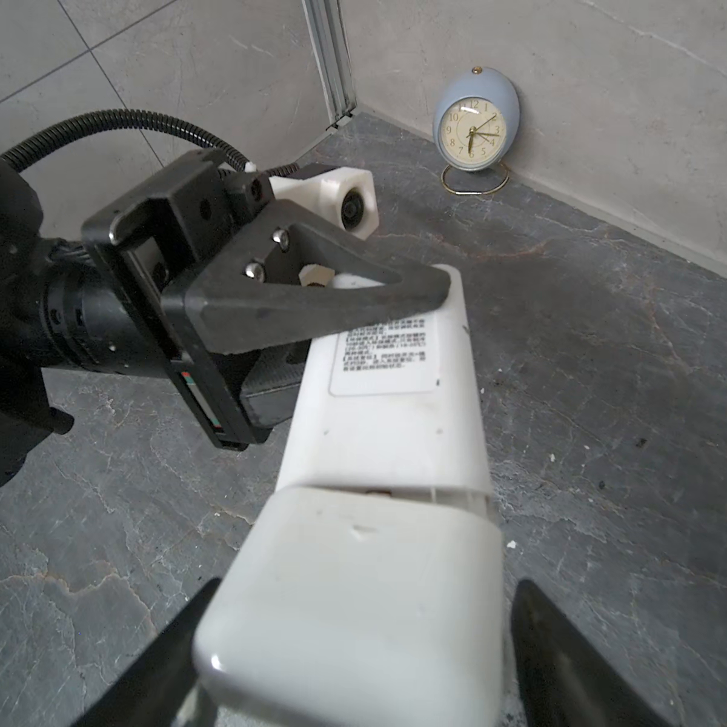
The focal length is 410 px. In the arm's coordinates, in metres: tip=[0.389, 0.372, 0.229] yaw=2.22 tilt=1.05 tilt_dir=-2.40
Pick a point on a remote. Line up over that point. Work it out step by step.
Remote: pixel (381, 434)
Going straight down, the gripper lands at: (420, 629)
Error right in the image ~ 0.005 m (as if seen from straight overhead; perspective puts the point's pixel left of the landing spot)
Error up in the image ~ 0.034 m
Image right, in the arm's axes = (cos(yaw), sin(yaw)) = (cos(2.22), sin(2.22)) = (-0.605, 0.797)
Image up, in the arm's axes = (-sin(yaw), cos(yaw)) = (-0.797, -0.605)
Move = error right * image right + error up * image up = 0.005 * (-0.605, 0.797) + 0.034 * (-0.797, -0.605) = (-0.030, -0.017) m
Target = tip + move = (0.389, 0.372) + (-0.030, -0.017) = (0.359, 0.355) m
Length of the move = sqrt((-0.030)**2 + (-0.017)**2) = 0.034 m
Lined up before moving (within 0.02 m)? 0.034 >= 0.02, so no
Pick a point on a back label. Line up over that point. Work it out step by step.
Back label: pixel (385, 355)
Going straight down, the gripper lands at: (420, 629)
Error right in the image ~ 0.006 m (as if seen from straight overhead; perspective puts the point's pixel left of the landing spot)
Error up in the image ~ 0.061 m
Image right, in the arm's axes = (cos(yaw), sin(yaw)) = (cos(2.22), sin(2.22)) = (-0.605, 0.797)
Image up, in the arm's axes = (-sin(yaw), cos(yaw)) = (-0.797, -0.605)
Move = error right * image right + error up * image up = 0.006 * (-0.605, 0.797) + 0.061 * (-0.797, -0.605) = (-0.052, -0.032) m
Target = tip + move = (0.389, 0.372) + (-0.052, -0.032) = (0.337, 0.340) m
Length of the move = sqrt((-0.052)**2 + (-0.032)**2) = 0.061 m
Lined up before moving (within 0.02 m)? 0.061 >= 0.02, so no
